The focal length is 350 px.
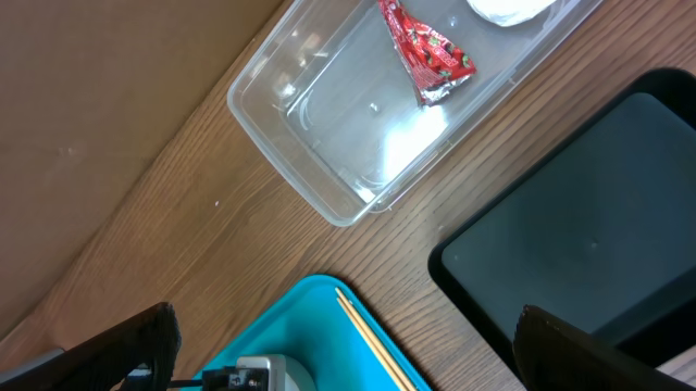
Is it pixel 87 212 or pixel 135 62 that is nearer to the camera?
pixel 135 62

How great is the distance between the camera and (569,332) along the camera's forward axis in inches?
2.94

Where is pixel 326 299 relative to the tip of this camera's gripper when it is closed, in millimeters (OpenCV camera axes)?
(-22, 95, 340)

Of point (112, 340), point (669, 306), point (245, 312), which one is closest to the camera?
point (112, 340)

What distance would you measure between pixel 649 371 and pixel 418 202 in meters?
0.343

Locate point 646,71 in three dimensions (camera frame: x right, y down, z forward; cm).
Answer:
(28.6, -11.7, 33.1)

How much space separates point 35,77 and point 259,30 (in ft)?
0.800

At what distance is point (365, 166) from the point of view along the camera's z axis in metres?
0.418

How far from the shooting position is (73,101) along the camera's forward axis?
356 millimetres

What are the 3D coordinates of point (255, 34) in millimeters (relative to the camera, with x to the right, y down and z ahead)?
(-117, -208, 457)

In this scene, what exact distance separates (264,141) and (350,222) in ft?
0.394

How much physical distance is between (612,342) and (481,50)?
0.322m

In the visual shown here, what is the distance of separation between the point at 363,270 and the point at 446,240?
103mm

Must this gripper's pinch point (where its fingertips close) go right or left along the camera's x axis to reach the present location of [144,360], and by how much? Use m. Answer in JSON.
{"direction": "left", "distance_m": 0.046}

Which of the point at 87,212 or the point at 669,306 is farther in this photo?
the point at 87,212

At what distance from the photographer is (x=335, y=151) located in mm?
430

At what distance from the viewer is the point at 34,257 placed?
1.644ft

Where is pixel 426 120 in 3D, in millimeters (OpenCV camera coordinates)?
(91, -83, 394)

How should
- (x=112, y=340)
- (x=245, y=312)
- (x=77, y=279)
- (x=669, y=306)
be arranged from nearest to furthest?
(x=112, y=340)
(x=669, y=306)
(x=245, y=312)
(x=77, y=279)

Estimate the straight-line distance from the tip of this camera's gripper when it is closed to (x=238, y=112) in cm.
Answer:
30.5

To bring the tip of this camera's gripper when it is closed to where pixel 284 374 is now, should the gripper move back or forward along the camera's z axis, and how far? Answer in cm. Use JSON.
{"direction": "forward", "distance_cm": 27.2}

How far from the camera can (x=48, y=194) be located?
42.7 cm

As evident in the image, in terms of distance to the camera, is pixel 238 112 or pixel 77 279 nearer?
pixel 238 112

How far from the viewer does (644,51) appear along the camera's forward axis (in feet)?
1.086

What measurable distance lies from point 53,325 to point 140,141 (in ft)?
1.294

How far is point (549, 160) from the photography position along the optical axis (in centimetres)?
35.6

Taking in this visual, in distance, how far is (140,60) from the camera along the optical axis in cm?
37.2
